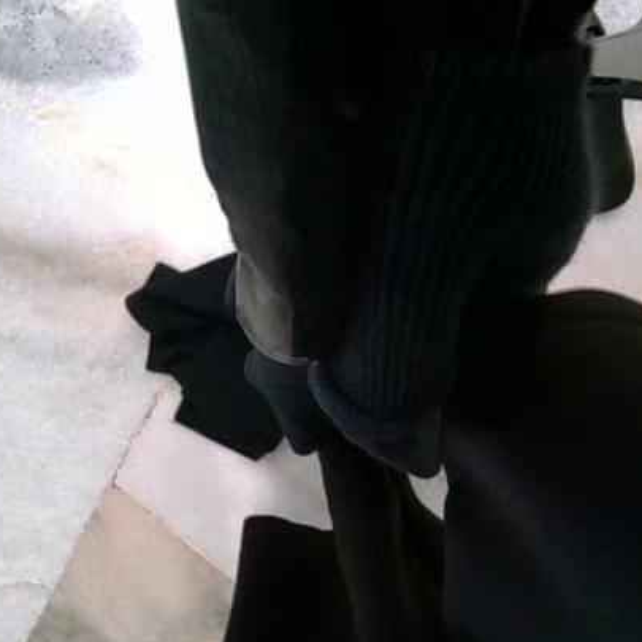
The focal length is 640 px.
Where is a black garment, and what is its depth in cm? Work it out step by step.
Location: (200, 347)
Edges: (178, 273), (224, 444)
Size in pixels = √((224 - 178)² + (444 - 273)²) = 177 px
True size ≈ 16.4 cm
Depth = focal length × true size / size in pixels = 640 × 16.4 / 177 = 59.3 cm
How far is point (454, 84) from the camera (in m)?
0.065
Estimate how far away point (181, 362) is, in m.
0.587
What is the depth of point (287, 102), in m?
0.067
